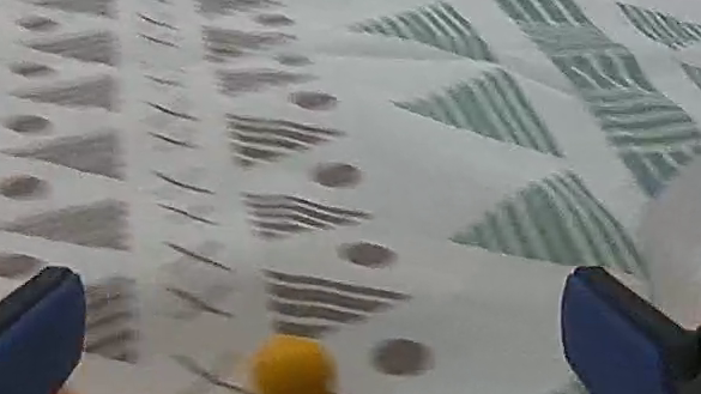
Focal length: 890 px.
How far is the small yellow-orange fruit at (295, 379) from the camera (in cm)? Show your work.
True size ≈ 2.6 cm
Edges: (249, 379), (337, 379)
Size in pixels = 337 − 249 = 88 px
Distance from the camera = focal length × true size ÷ size in pixels = 890 × 2.6 ÷ 88 = 26.3 cm
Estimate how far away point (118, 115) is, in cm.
37.4
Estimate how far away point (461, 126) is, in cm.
39.6
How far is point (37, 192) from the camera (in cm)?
32.2
